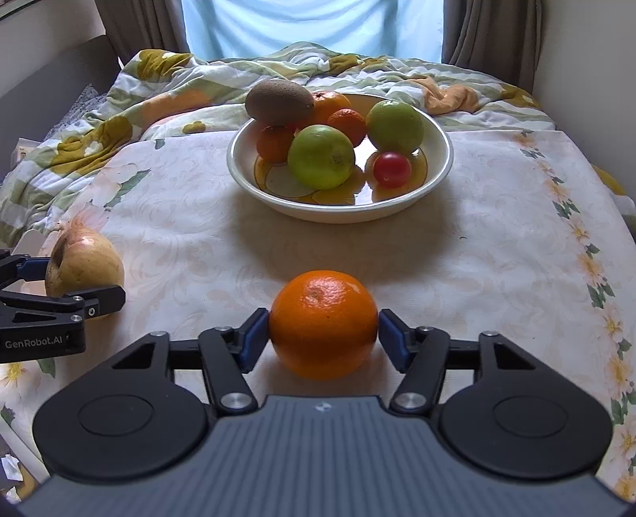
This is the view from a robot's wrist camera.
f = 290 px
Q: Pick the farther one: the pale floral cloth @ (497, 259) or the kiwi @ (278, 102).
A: The kiwi
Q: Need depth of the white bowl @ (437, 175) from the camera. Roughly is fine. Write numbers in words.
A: Twenty centimetres
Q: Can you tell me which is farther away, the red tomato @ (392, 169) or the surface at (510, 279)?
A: The red tomato @ (392, 169)
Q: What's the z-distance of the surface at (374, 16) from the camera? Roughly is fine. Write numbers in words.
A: One hundred seven centimetres
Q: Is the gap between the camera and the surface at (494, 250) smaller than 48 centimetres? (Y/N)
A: Y
